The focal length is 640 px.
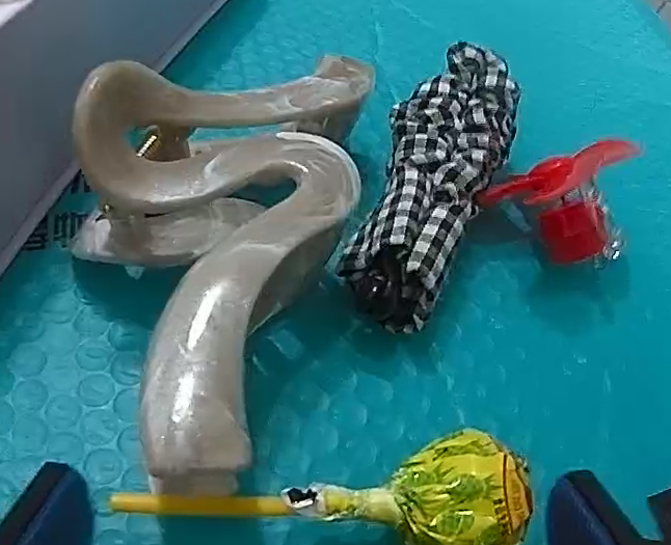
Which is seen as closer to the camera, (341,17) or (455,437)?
(455,437)

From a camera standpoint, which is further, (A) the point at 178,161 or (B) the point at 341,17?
(B) the point at 341,17

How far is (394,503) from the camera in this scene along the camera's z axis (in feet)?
0.355

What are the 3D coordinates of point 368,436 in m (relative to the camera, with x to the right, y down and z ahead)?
(0.007, 0.035, 0.134)

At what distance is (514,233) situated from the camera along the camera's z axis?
0.589 ft

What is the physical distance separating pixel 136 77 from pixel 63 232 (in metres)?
0.050

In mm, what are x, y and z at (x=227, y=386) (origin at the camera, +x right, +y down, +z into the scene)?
(-17, 18, 99)

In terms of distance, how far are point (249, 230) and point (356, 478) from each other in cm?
5.5

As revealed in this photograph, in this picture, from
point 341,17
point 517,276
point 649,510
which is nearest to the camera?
point 649,510

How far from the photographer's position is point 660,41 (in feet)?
0.893

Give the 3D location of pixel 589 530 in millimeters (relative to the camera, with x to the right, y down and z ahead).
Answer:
(42, 42, 92)

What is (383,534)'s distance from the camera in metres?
0.120

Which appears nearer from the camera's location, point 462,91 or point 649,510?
point 649,510

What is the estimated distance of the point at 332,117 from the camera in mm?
154

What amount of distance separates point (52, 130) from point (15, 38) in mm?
32

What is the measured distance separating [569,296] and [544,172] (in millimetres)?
35

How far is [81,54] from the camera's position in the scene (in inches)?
5.67

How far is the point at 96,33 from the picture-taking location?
147 millimetres

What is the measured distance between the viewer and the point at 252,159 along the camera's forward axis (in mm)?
128

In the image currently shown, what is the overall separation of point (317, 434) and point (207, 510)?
3.3cm

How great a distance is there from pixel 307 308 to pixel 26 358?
0.066m

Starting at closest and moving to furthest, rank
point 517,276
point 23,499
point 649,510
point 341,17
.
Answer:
point 23,499 → point 649,510 → point 517,276 → point 341,17

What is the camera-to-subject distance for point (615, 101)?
0.766 feet
